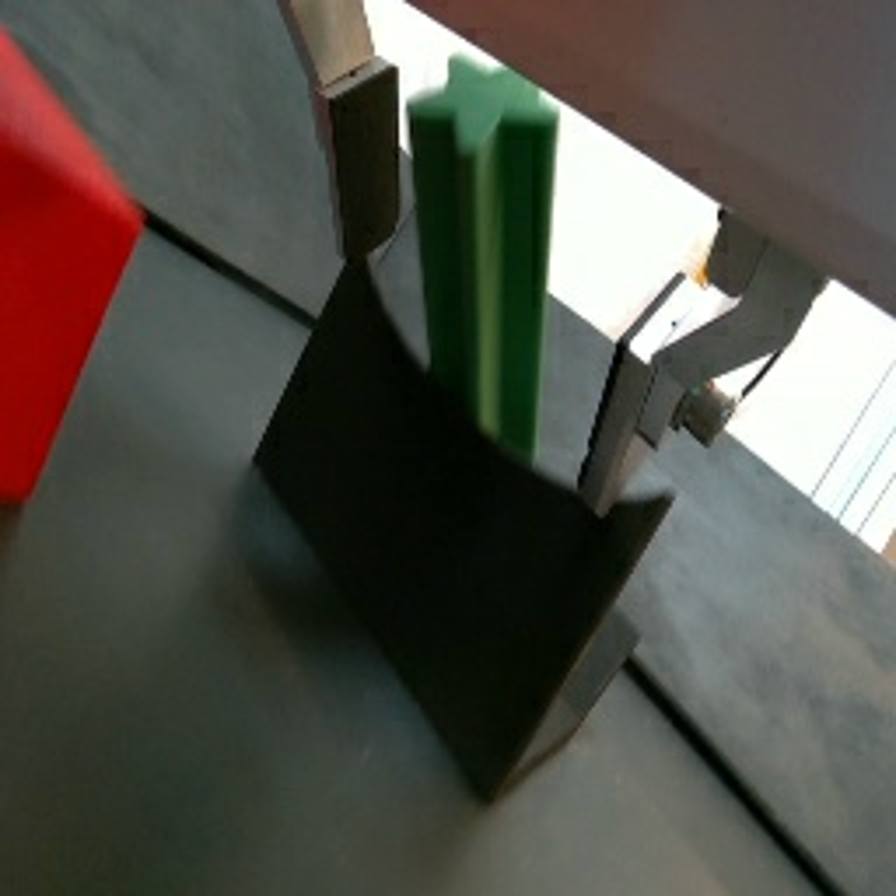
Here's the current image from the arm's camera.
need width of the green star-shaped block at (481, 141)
32 mm
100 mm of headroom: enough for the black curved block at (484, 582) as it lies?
yes
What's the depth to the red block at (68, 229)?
91 mm
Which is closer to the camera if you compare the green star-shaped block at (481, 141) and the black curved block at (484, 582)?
the green star-shaped block
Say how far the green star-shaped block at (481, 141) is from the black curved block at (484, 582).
83 mm
